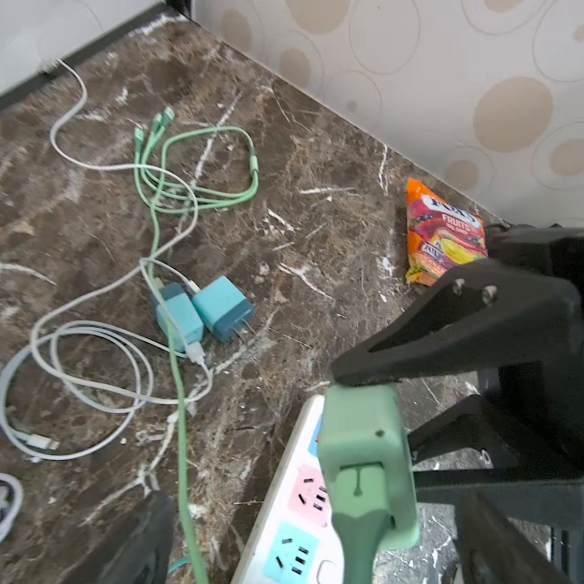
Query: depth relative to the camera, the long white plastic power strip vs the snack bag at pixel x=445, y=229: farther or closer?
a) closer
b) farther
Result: a
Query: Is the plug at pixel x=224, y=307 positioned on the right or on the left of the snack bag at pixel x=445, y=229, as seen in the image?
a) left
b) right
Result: a
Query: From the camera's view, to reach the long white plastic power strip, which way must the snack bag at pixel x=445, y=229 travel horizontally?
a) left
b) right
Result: a
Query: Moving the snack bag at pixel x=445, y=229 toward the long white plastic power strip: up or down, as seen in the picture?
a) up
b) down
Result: b
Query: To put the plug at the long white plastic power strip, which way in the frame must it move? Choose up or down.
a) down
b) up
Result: a
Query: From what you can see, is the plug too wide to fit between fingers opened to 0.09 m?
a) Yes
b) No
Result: b
